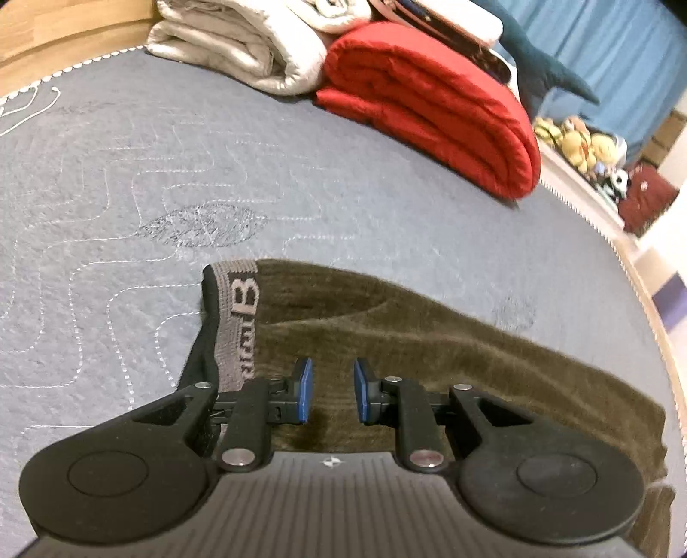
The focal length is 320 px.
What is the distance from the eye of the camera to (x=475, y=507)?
4.4 cm

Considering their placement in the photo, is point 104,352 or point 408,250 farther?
point 408,250

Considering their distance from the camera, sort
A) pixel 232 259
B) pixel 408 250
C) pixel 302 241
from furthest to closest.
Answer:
pixel 408 250
pixel 302 241
pixel 232 259

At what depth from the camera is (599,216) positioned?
3.576 ft

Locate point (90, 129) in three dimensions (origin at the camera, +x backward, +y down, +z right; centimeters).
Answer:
(-36.7, -26.5, -40.8)

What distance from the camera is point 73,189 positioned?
11.57 inches

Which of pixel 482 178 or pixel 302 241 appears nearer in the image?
pixel 302 241

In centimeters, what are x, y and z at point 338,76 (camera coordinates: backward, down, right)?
(-61.9, -48.7, 0.7)

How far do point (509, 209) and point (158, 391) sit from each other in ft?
2.718

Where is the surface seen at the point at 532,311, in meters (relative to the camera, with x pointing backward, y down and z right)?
(-0.475, 0.040, 0.338)

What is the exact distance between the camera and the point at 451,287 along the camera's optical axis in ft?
1.400

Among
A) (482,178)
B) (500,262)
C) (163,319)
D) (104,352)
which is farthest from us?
(482,178)

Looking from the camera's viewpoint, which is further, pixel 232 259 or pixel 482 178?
pixel 482 178

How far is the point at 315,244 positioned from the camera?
1.257 ft

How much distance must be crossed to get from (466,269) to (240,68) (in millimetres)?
684

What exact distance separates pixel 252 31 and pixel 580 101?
1.841 meters

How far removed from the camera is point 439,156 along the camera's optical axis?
0.703 metres

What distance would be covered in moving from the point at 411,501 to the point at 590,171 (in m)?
1.716

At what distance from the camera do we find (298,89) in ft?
2.053

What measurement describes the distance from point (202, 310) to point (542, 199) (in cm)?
114.6

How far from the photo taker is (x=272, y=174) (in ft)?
1.451

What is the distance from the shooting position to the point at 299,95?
701 mm

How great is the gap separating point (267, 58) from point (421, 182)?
1.486ft
